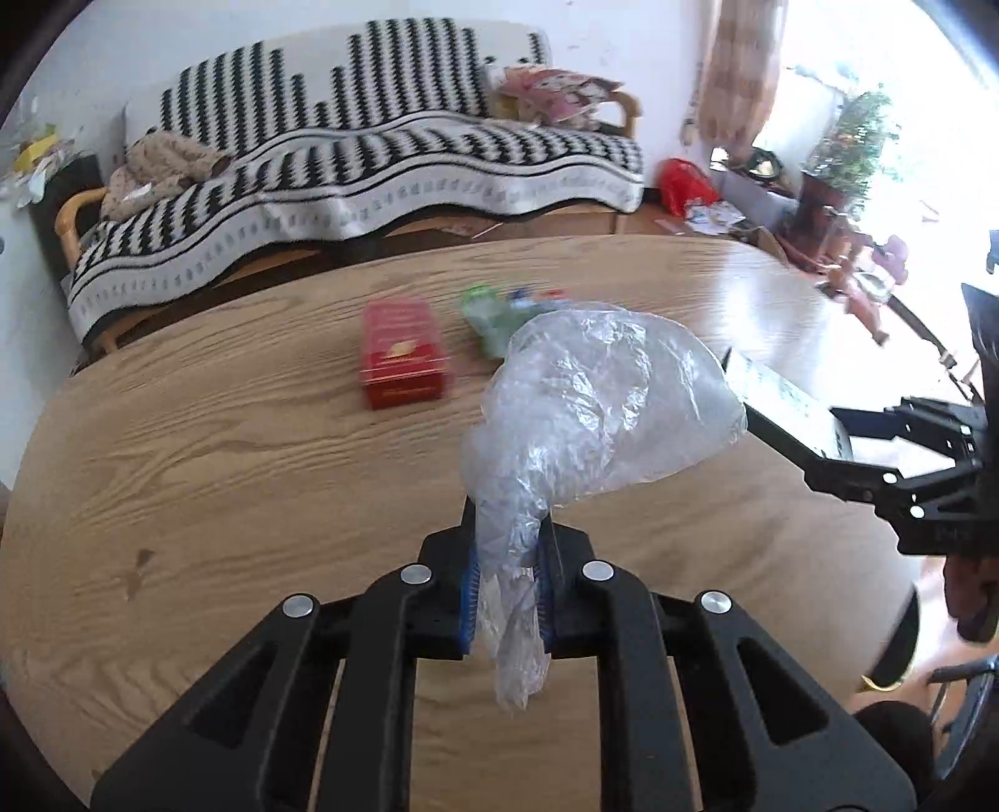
Given the red bag located at [685, 184] and the red box located at [404, 359], the object that is smaller in reality is the red box.
If the red bag located at [685, 184] were picked up and set down at the red box located at [404, 359], it would have traveled across the image to the left.
compared to the white plastic wrapper, the red box located at [404, 359] is more to the left in this shot.
